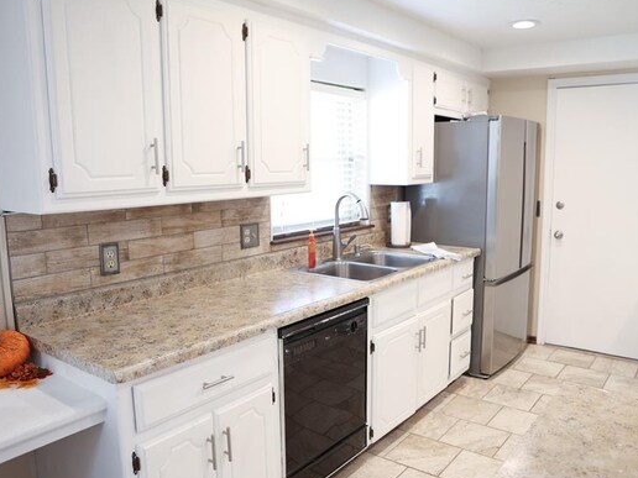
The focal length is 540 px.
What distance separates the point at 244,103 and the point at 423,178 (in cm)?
162

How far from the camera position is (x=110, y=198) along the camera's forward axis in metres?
1.84

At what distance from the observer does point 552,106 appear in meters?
4.06

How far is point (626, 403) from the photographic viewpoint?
125cm

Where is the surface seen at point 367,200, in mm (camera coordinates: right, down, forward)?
(327, -255, 3610)

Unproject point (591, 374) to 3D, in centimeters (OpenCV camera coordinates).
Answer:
(191, 95, 371)

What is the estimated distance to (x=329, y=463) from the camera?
240 centimetres

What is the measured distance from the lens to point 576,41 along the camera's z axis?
3591 millimetres

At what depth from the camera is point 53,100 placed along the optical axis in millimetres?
1671

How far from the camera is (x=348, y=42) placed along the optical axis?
9.25 ft

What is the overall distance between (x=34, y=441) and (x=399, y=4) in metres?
2.51

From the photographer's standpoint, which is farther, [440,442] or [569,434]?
[440,442]

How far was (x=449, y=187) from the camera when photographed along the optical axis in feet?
11.8

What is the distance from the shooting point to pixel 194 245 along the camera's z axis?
2470mm

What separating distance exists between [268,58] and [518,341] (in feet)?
9.35

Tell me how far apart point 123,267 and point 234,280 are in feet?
1.84

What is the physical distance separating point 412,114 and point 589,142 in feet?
5.14

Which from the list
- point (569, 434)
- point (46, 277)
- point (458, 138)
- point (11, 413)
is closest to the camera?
point (569, 434)

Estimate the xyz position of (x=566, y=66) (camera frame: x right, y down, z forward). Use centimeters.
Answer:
(172, -120, 369)

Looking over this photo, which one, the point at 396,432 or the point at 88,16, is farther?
the point at 396,432

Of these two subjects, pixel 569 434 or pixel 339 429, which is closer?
pixel 569 434

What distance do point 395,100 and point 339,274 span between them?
114 centimetres

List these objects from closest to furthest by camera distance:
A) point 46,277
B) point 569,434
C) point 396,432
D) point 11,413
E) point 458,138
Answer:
point 569,434, point 11,413, point 46,277, point 396,432, point 458,138
